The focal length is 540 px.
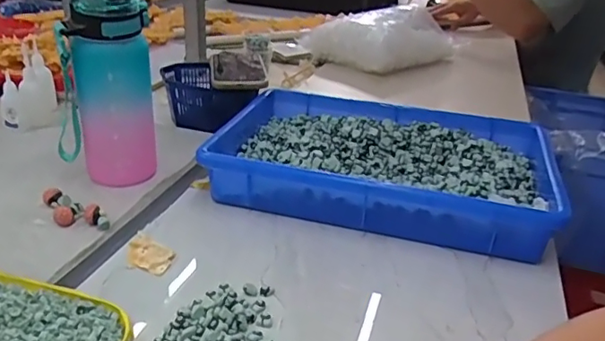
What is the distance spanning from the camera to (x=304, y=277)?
0.490 m

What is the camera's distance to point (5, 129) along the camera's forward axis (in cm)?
73.4

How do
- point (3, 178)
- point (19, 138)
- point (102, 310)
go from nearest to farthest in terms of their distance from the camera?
point (102, 310) < point (3, 178) < point (19, 138)

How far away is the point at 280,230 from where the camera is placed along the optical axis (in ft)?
1.842

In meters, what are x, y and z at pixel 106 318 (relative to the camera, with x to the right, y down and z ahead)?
(-0.151, 0.113, 0.415)

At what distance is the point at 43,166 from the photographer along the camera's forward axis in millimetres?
648

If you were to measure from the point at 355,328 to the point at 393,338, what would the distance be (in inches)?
1.20

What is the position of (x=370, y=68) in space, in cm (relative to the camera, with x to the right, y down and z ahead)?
(14.0, -20.9, 112.0)

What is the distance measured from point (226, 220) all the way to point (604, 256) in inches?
30.93

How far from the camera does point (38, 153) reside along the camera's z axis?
2.217 ft

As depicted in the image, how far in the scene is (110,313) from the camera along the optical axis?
16.59 inches

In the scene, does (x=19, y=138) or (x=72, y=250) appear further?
(x=19, y=138)

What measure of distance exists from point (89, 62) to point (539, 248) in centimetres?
48.0

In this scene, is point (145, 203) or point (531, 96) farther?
point (531, 96)

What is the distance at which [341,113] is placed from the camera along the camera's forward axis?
2.442ft

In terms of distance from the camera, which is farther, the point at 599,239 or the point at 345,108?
the point at 599,239

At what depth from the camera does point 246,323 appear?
16.76 inches

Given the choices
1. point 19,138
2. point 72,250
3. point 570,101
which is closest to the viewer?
point 72,250

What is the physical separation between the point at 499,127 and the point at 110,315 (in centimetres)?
51.7

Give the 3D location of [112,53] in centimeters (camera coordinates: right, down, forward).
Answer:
(-19.2, -11.8, 54.8)

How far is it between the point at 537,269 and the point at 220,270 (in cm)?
30.0

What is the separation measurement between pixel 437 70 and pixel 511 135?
1.681 feet

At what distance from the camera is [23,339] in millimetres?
388
